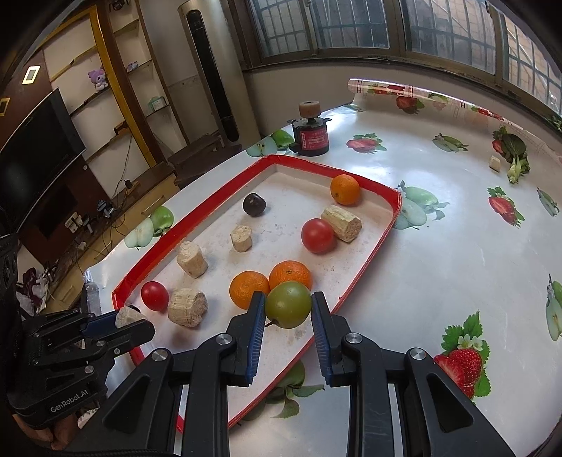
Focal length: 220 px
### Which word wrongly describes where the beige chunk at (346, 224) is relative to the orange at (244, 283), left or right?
Left

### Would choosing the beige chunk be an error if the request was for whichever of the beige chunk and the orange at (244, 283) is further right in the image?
No

